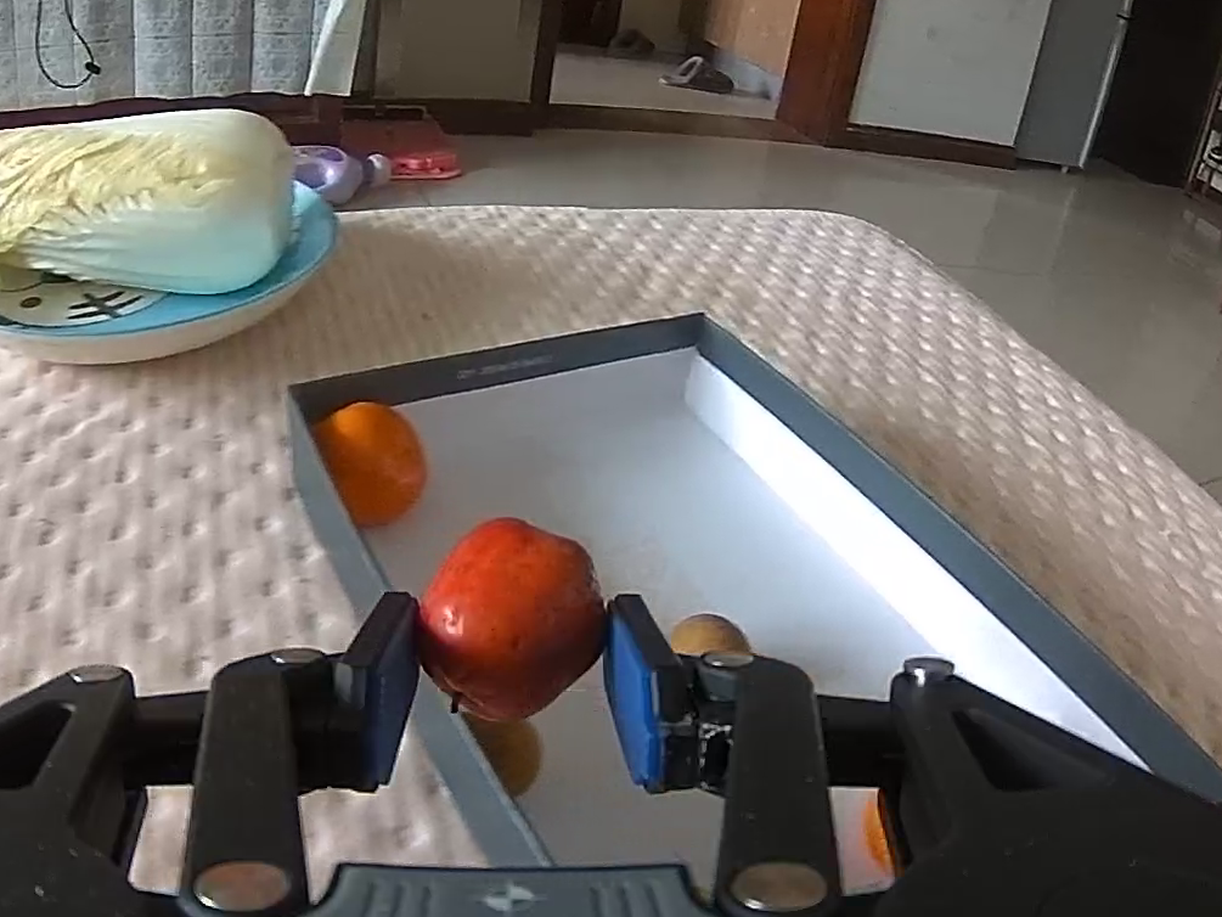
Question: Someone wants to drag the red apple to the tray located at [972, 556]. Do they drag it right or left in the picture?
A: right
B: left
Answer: A

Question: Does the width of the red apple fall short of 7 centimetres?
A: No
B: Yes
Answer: B

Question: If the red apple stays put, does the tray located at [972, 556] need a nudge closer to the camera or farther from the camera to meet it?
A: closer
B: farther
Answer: A

